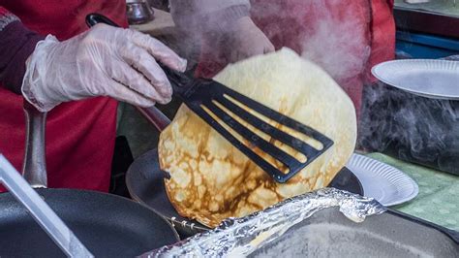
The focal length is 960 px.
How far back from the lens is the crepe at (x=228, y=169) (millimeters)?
~1061 mm

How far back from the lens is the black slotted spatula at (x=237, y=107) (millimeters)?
~999 mm

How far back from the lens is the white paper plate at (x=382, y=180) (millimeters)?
~1164 mm

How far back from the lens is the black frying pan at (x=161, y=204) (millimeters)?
~1094 mm

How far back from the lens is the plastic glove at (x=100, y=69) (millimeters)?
~1079 mm

